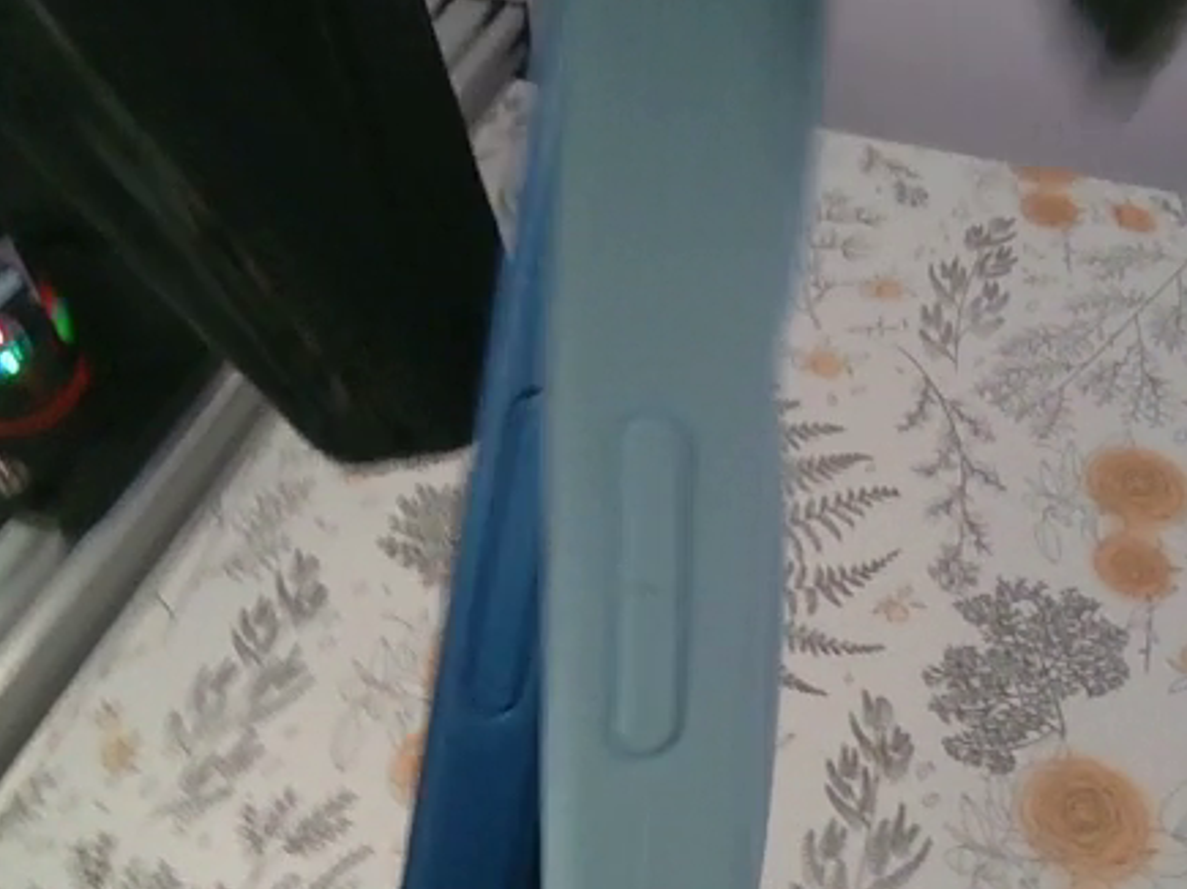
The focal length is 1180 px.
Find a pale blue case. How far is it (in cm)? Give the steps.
Pixel: (689, 20)
Edges: (548, 543), (780, 552)
Apparent span = sqrt((780 - 548)^2 + (552 - 543)^2) = 232 px
Actual span ≈ 1.2 cm
Distance from the camera = focal length * actual span / apparent span = 1180 * 1.2 / 232 = 6.1 cm
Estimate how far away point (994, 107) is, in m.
0.62
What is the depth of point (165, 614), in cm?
39.9
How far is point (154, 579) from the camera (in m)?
0.41
